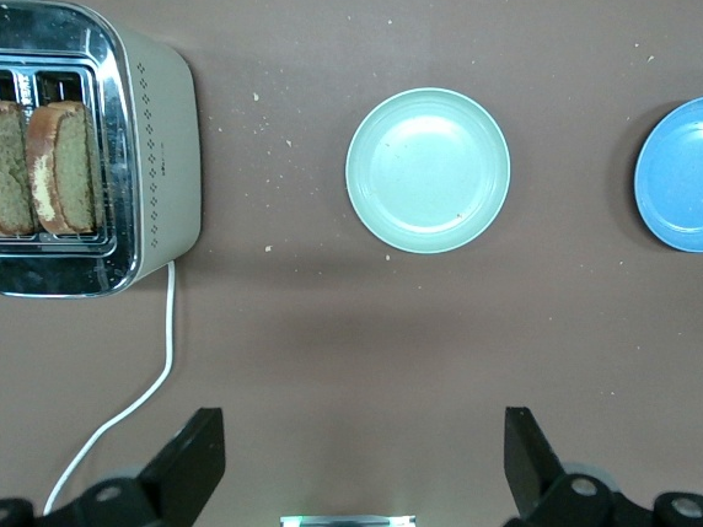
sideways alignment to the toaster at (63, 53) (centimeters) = left 25.6
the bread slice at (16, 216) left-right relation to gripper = left
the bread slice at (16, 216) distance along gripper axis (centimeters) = 22.8
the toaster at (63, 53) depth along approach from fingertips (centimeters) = 23.0
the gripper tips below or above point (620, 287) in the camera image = below
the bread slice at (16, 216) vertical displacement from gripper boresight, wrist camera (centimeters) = up 6.0
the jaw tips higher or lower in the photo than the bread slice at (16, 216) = lower
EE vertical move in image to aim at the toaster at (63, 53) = up
